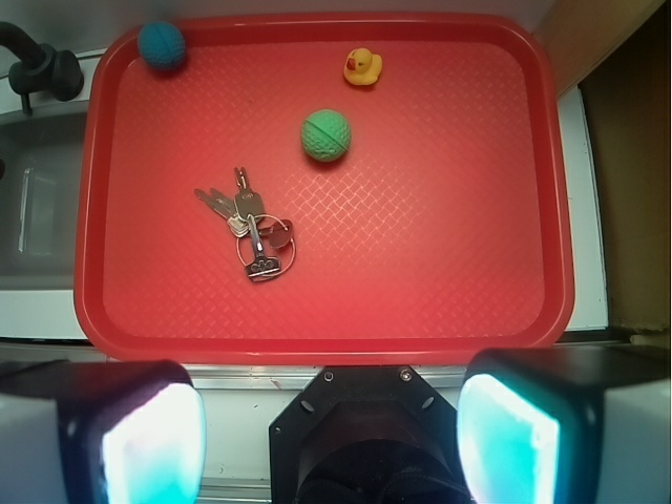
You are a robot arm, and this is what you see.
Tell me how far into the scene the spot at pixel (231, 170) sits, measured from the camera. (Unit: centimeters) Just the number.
30.9

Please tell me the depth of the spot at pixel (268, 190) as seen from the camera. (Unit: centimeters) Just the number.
30.6

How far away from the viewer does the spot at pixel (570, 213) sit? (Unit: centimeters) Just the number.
30.9

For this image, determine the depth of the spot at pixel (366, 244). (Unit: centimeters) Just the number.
30.0

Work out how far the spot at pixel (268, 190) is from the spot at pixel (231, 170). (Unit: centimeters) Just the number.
3.9

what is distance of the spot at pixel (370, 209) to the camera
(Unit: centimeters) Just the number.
30.3

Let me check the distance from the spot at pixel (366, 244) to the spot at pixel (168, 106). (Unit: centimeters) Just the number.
22.5

